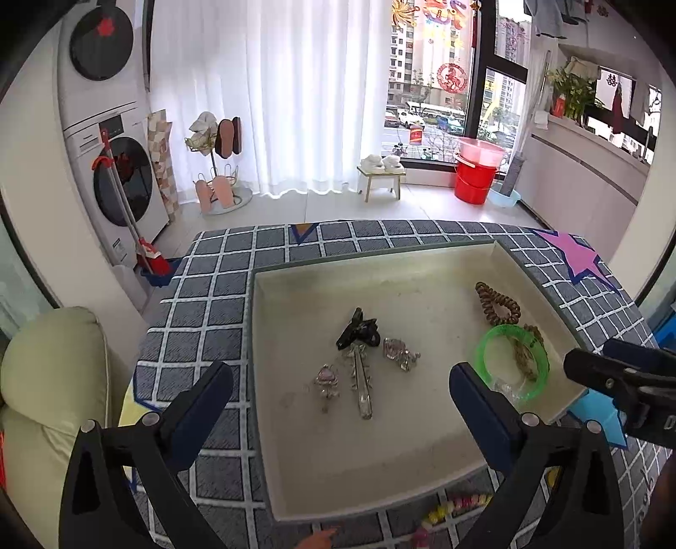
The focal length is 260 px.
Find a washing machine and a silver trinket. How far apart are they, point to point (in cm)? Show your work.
Washing machine: pixel (139, 180), depth ≈ 106.7 cm
Silver trinket: pixel (395, 349), depth ≈ 20.4 cm
Offset across the image ≈ 137.2 cm
Depth offset = 106.7 - 20.4 = 86.3 cm
Total distance = √(offset across the image² + depth offset²) = √(137.2² + 86.3²) = 162.1 cm
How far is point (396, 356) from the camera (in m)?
0.20
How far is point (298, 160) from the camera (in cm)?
156.7
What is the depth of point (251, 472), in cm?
13.9
